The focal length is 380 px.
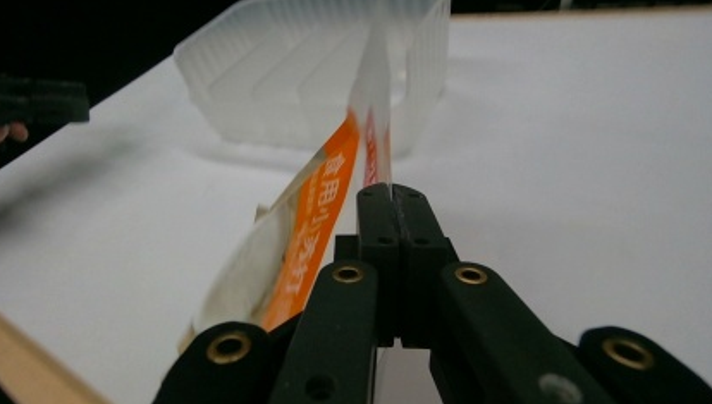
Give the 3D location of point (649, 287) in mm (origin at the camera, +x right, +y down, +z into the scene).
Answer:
(151, 44, 192)

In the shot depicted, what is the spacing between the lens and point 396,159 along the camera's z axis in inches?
12.00

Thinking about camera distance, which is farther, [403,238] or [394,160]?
[394,160]

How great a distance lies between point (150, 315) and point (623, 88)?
0.400 meters

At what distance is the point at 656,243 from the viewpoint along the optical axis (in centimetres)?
20.8

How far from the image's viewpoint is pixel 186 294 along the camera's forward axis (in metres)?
0.256

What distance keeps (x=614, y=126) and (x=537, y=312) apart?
171mm

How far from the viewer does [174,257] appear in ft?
0.932

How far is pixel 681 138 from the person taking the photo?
255 mm

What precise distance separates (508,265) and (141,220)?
29.6 centimetres

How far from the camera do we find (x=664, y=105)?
0.919ft

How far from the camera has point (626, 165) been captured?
0.815 feet

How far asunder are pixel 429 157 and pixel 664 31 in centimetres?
26.6

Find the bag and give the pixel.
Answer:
(312, 219)

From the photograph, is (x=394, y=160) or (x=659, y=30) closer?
(x=394, y=160)

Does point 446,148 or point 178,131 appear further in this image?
point 178,131

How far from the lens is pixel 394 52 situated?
14.69 inches

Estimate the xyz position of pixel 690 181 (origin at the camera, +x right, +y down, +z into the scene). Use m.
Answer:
(0.207, -0.013, 0.230)
